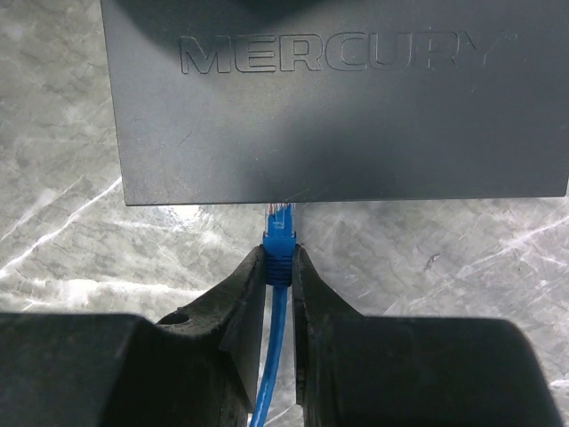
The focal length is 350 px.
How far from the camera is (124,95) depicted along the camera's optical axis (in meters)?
0.120

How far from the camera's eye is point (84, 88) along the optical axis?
0.459 feet

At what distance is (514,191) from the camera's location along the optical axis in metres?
0.123

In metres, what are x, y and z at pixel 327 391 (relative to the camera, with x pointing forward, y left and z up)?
(0.037, -0.004, -0.019)

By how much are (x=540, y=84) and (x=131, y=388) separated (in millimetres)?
141

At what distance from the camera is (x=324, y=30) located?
0.115 metres

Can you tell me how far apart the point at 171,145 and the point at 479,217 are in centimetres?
13.0

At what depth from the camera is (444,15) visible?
0.369 ft

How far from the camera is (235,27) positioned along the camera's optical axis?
0.116 meters

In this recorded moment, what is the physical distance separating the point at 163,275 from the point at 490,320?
14.7 centimetres

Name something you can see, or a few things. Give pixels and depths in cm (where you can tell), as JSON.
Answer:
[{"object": "plug", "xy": [279, 233], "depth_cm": 14.0}, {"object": "switch", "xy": [338, 116], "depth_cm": 12.1}, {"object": "blue cable", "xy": [269, 374]}]

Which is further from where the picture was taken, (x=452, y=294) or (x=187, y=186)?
(x=452, y=294)

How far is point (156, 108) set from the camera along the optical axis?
0.122m

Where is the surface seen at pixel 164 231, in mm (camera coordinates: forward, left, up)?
(153, 56, -9)

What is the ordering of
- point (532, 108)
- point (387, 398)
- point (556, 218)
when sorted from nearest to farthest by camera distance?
point (387, 398)
point (532, 108)
point (556, 218)

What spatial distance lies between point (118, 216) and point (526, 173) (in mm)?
161

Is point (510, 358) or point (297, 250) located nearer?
point (510, 358)

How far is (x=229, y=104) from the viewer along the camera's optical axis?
0.121m
